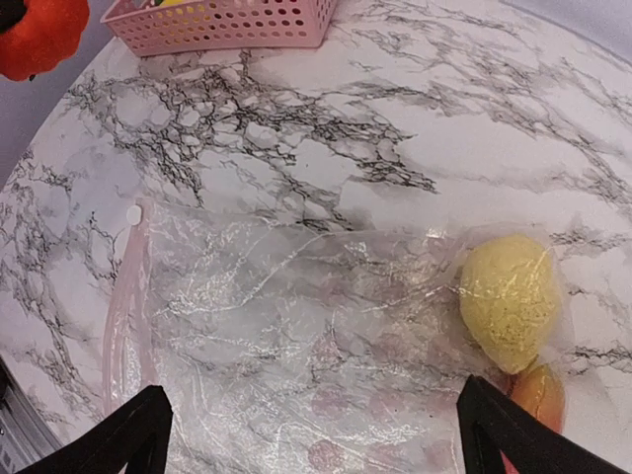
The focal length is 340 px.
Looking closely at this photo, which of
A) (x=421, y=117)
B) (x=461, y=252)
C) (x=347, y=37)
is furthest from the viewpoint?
(x=347, y=37)

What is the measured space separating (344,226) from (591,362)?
0.235 meters

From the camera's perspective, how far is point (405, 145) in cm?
27.8

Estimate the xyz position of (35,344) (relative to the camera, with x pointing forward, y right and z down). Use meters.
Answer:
(0.276, -0.300, 0.120)

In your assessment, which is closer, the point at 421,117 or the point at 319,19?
the point at 421,117

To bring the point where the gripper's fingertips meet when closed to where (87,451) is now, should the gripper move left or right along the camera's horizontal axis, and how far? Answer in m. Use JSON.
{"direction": "left", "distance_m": 0.051}

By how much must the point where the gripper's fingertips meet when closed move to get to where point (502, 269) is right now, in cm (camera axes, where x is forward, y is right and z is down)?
(7.7, 10.7, -3.2)

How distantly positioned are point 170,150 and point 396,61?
250 millimetres

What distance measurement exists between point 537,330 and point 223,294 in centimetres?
22.3

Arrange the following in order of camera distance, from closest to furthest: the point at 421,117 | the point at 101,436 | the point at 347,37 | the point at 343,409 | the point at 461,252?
the point at 101,436 → the point at 343,409 → the point at 461,252 → the point at 421,117 → the point at 347,37

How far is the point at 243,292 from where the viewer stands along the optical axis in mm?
259

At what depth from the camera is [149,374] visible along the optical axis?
0.812 feet

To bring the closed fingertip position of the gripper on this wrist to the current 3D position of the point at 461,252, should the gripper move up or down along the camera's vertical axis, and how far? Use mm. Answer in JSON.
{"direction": "up", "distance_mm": 38}

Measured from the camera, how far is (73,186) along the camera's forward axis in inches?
13.24

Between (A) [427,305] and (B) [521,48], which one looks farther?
(B) [521,48]

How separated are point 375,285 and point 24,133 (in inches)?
22.78

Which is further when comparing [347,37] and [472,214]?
[347,37]

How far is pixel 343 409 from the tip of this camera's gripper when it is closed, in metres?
0.145

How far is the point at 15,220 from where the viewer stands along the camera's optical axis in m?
0.344

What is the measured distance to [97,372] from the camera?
0.255 m

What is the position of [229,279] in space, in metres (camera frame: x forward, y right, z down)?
(0.264, -0.063, 0.036)

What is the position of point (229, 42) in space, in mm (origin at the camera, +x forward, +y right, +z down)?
(348, -93, -224)

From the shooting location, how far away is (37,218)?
1.094 feet

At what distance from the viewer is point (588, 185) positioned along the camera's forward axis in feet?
0.777

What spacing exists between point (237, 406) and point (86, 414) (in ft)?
0.530

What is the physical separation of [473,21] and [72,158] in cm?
52.5

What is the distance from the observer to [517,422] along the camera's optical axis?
6.4 cm
